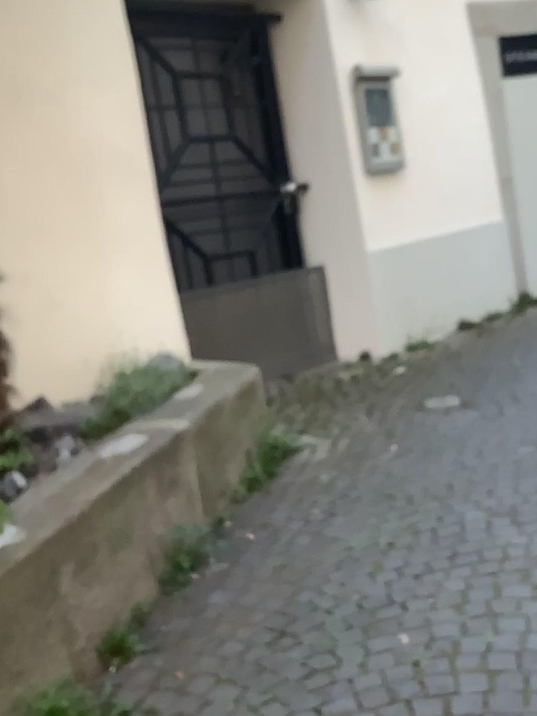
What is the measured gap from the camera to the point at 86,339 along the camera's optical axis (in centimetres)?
435

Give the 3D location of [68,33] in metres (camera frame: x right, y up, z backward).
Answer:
(-0.85, 1.39, -4.31)

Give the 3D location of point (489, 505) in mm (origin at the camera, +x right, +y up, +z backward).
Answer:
(740, -494, -3322)

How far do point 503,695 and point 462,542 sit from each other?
890mm

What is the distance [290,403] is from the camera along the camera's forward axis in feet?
16.1

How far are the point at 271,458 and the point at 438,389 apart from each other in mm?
1246

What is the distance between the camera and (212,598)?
2.95 meters

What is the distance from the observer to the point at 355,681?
2356 mm

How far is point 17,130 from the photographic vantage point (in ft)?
13.7

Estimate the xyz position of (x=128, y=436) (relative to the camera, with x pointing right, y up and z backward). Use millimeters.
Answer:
(-448, -251, -3258)

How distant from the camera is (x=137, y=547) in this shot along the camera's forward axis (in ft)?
9.74

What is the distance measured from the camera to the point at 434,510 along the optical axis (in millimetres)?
3367

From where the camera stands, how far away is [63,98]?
4292mm

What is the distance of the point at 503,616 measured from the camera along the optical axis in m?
2.54
